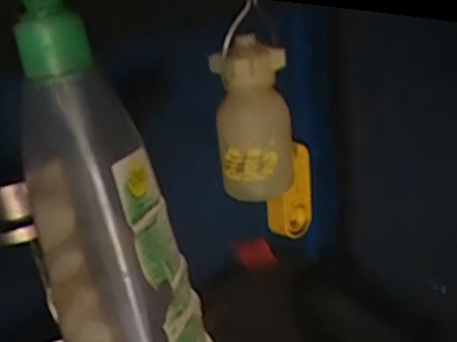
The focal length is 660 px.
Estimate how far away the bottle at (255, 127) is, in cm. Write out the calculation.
Edges: (243, 34), (263, 202)
Actual span ≈ 9.2 cm
Span in the image = √((263 - 243)² + (202 - 34)²) = 169 px
Distance from the camera = focal length × actual span / span in the image = 660 × 9.2 / 169 = 35.9 cm
